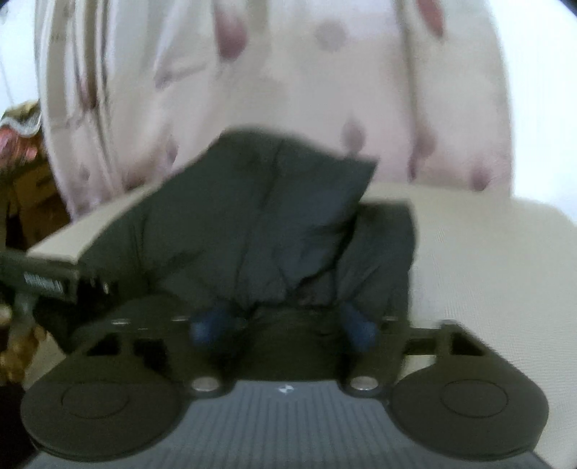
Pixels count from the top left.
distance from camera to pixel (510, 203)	17 inches.
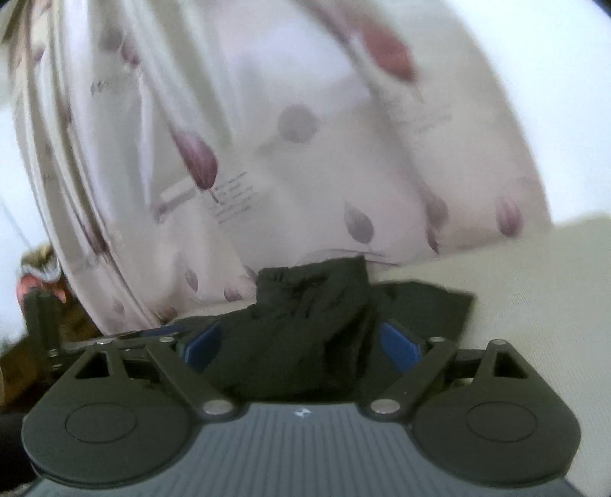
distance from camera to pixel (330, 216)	22 inches.
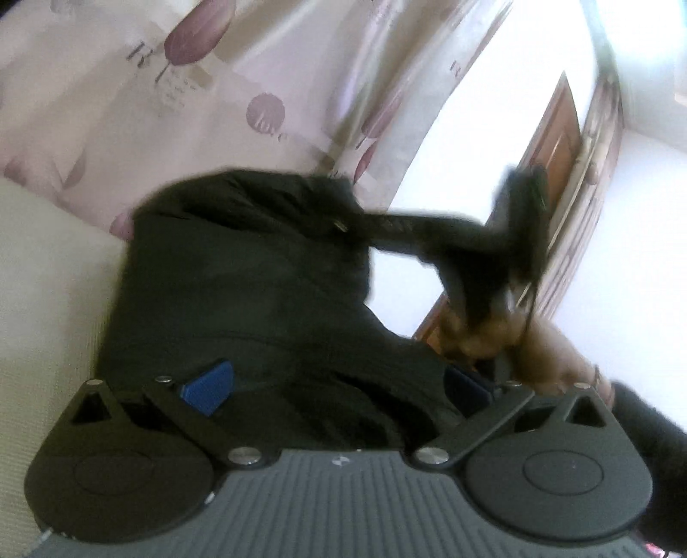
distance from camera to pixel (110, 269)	15 inches.
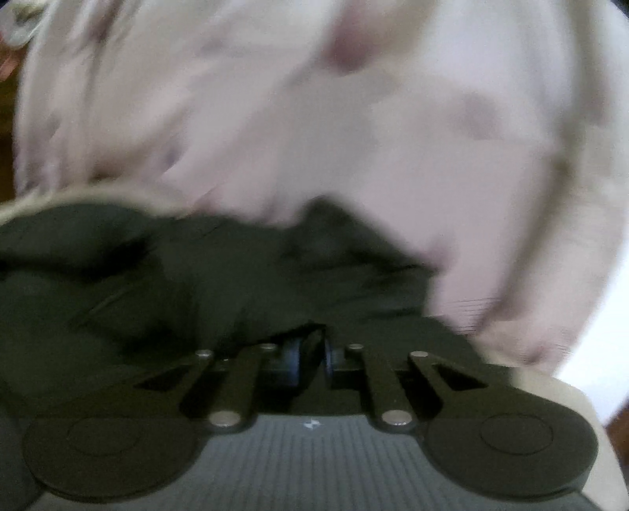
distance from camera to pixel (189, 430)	2 inches.
